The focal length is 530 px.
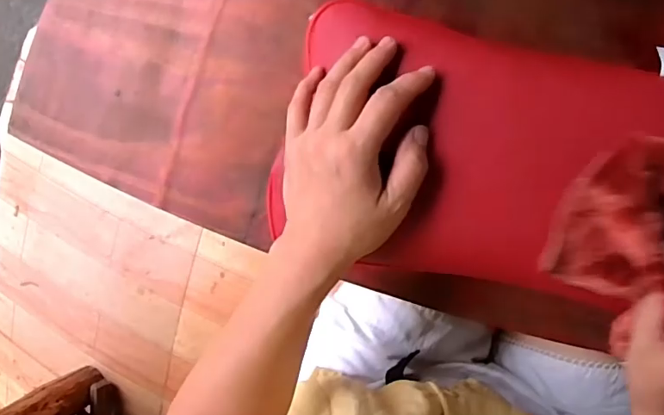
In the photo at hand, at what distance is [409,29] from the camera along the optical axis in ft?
1.156

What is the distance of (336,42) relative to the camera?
0.367 metres

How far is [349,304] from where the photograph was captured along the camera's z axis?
51.8 centimetres

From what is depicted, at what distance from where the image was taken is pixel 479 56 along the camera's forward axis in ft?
1.108

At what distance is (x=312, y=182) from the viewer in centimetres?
33.5

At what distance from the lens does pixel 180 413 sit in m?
0.377

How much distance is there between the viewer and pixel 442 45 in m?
0.345

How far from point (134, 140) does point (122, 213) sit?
495 millimetres

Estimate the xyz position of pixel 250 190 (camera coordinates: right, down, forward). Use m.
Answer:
(-0.075, -0.015, 0.486)

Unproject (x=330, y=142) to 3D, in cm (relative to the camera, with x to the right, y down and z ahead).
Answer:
(-0.1, -3.9, 32.1)

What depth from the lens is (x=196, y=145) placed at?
0.494 metres

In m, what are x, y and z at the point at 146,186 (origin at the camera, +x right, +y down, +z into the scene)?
(-0.187, -0.015, 0.506)

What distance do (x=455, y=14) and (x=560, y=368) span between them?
0.346 m

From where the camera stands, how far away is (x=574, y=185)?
30.9cm
